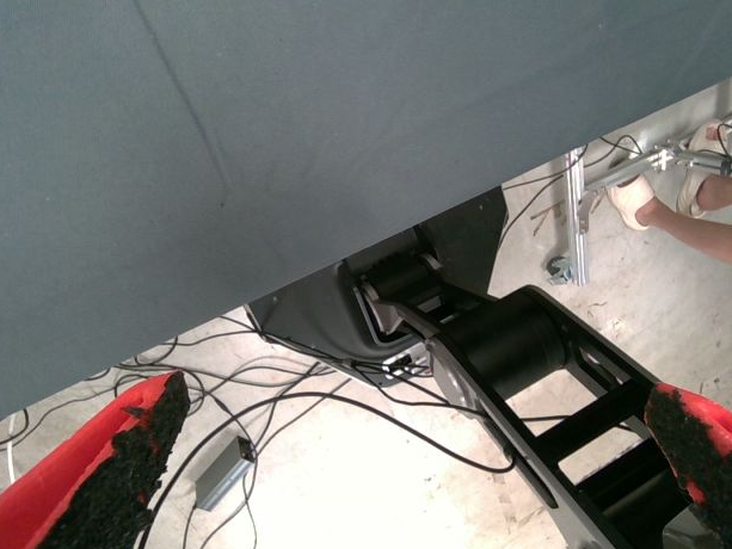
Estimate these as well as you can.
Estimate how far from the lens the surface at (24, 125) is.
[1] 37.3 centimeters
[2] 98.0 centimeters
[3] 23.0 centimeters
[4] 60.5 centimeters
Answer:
3
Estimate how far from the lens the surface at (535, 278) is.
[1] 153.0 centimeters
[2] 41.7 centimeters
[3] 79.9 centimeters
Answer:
1
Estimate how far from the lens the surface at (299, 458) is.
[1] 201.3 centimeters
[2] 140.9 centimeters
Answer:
2
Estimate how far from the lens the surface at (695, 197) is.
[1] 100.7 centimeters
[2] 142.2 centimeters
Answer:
2
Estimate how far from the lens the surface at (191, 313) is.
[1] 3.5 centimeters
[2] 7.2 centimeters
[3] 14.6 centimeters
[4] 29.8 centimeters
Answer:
4
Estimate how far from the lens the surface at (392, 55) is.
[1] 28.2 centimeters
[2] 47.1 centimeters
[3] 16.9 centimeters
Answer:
1
